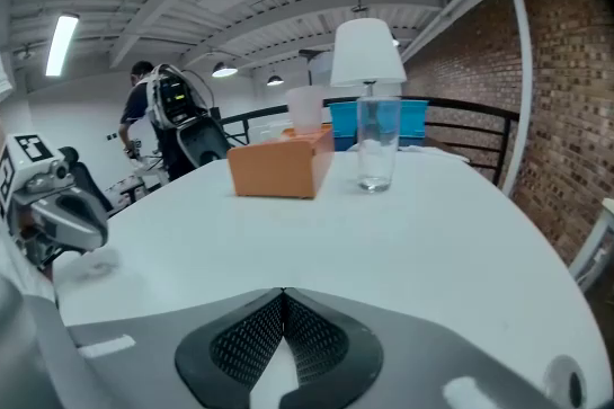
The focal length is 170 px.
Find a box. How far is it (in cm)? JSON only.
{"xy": [288, 166], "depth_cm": 23.2}
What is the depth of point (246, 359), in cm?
6.9
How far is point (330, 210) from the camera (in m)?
0.213
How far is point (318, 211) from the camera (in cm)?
21.6
